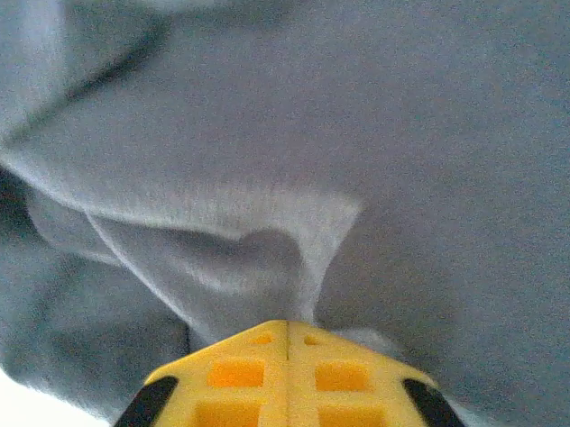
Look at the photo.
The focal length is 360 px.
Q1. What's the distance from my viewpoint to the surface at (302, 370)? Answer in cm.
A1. 6.7

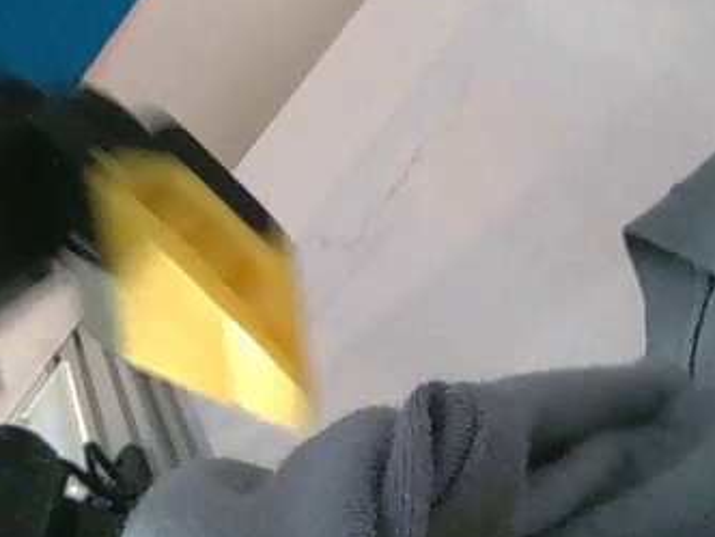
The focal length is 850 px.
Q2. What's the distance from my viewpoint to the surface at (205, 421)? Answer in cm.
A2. 54.1

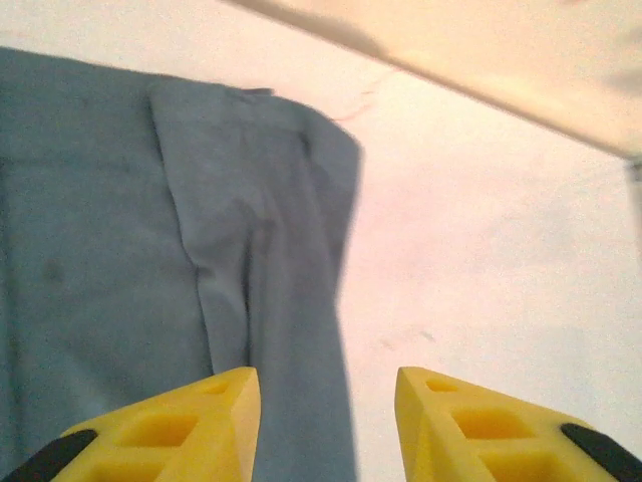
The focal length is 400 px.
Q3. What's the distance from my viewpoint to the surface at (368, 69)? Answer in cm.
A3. 31.6

